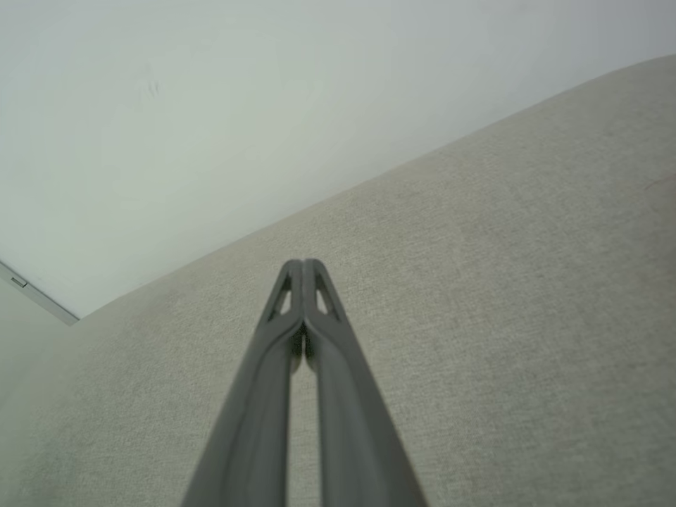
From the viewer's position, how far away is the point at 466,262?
0.273 meters

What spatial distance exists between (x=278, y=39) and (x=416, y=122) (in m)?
0.258

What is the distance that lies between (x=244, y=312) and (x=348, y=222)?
0.501 feet

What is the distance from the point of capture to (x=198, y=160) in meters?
0.629

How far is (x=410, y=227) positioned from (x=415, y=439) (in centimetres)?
19.1

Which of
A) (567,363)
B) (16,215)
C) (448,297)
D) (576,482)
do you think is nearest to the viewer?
(576,482)

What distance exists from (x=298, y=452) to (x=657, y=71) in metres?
0.494

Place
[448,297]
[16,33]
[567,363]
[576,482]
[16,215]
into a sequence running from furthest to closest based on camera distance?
[16,215] > [16,33] > [448,297] > [567,363] > [576,482]

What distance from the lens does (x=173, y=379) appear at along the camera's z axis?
0.325 m

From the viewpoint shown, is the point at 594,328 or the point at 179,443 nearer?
the point at 594,328

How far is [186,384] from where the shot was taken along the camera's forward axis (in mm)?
310

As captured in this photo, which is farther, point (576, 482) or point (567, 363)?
point (567, 363)

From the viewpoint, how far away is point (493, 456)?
179mm

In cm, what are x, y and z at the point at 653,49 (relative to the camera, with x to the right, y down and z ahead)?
(46.7, -30.2, 52.8)

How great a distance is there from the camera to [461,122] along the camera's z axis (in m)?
0.593

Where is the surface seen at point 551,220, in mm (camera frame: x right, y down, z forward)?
(156, -25, 269)

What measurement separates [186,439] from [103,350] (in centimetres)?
27.6

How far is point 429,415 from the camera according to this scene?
0.203 metres

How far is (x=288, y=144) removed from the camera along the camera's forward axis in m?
0.611

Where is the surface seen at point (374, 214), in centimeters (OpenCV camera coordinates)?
(3.9, -4.3, 38.6)

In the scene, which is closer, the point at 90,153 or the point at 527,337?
the point at 527,337

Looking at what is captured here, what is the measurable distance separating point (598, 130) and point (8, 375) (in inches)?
46.07

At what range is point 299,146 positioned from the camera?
61.4 centimetres
